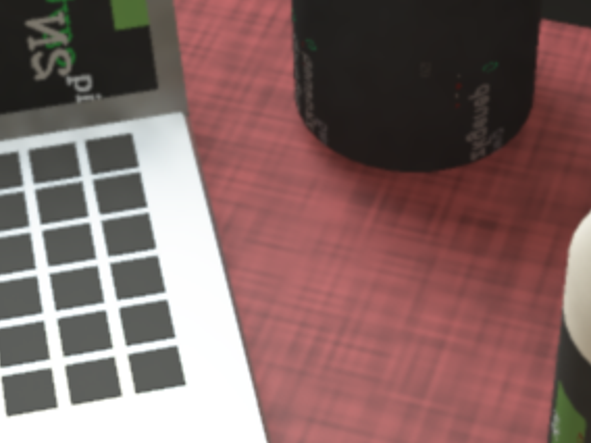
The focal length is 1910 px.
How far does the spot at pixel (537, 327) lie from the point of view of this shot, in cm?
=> 58.8 cm
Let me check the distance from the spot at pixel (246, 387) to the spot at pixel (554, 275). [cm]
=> 11.0 cm
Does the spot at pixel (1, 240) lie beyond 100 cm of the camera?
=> no
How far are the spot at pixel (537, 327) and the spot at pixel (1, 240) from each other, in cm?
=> 17.1 cm
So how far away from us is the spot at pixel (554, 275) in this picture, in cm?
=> 60.3 cm
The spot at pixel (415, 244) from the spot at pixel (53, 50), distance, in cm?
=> 13.4 cm
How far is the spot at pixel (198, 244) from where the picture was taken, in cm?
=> 60.0 cm
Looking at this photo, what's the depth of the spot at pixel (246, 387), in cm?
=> 55.9 cm
